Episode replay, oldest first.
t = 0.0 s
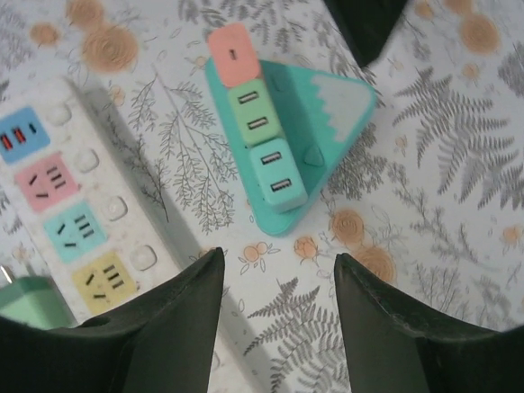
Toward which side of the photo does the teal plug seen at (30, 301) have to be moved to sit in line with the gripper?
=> Right
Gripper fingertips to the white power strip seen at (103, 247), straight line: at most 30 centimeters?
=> Yep
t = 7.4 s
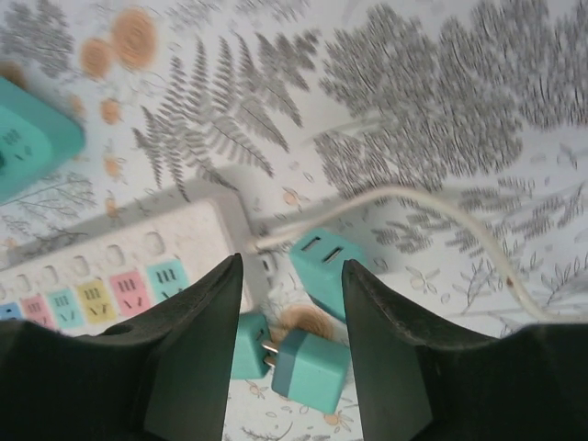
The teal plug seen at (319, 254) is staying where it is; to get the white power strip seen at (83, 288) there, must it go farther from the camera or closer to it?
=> Closer
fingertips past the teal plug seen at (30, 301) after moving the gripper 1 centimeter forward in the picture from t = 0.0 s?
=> Nope
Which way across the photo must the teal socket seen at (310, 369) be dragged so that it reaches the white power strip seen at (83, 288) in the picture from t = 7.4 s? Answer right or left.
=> Left
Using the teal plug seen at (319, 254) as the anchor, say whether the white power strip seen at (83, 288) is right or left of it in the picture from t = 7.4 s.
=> Left
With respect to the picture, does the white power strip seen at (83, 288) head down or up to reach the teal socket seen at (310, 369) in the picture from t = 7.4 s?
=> Down
